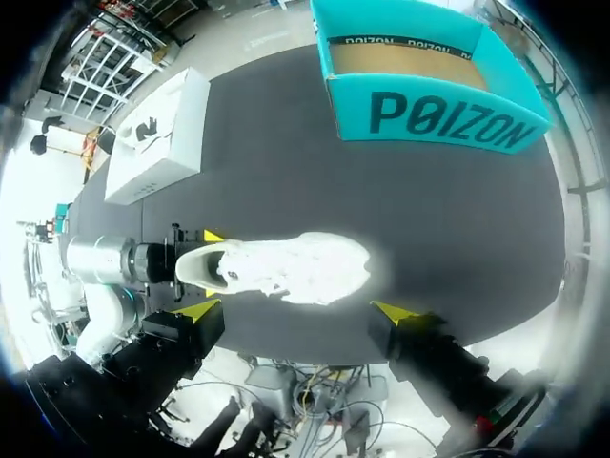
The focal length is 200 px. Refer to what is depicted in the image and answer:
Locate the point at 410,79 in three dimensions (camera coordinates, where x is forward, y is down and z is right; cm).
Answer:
(14.7, -16.3, 12.1)

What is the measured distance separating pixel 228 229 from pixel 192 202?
123mm

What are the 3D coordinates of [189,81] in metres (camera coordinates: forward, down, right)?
(0.335, -0.362, -0.266)

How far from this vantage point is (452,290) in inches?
10.13

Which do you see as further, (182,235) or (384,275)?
(182,235)

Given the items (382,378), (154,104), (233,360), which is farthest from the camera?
(233,360)

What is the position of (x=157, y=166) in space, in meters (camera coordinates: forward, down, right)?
(0.326, -0.131, -0.290)

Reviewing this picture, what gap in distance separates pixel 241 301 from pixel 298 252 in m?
0.185

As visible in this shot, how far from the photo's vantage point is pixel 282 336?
0.337 metres

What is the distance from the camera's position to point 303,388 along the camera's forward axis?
888 mm

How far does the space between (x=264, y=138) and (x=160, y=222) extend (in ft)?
1.123

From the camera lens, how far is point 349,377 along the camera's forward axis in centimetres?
87.6

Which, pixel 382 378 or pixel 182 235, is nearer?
pixel 182 235

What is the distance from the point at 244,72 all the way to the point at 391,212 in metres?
0.482

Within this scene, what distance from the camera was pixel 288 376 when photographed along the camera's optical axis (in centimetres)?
94.8

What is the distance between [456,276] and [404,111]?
271 mm

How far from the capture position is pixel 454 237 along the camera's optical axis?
10.27 inches

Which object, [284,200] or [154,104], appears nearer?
[284,200]

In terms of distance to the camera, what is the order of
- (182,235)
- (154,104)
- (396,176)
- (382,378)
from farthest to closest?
1. (382,378)
2. (154,104)
3. (182,235)
4. (396,176)

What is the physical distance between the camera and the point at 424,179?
27.8cm

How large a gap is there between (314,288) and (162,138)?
0.582 meters

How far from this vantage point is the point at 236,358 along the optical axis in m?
1.224

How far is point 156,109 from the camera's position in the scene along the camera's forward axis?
0.379 m
